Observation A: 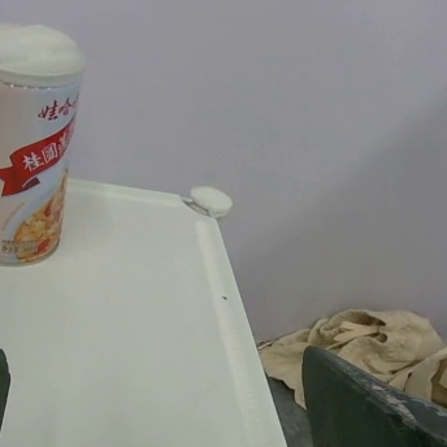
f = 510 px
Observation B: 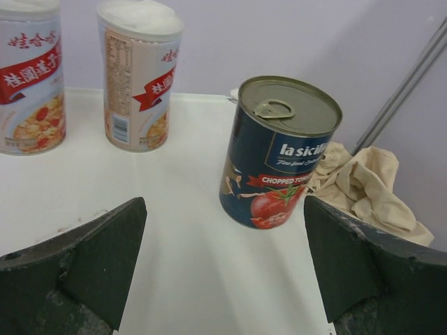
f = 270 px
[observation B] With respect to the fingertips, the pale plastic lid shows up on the left side of the frame.
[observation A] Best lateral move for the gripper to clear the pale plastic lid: right.
